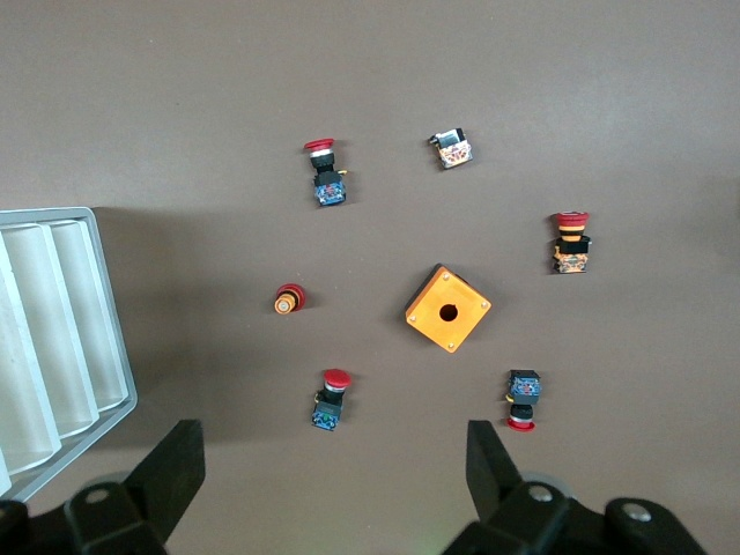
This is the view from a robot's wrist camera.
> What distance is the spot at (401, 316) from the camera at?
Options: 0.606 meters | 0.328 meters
0.606 meters
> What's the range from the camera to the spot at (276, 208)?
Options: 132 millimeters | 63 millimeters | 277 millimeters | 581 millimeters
581 millimeters
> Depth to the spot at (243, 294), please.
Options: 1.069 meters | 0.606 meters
0.606 meters
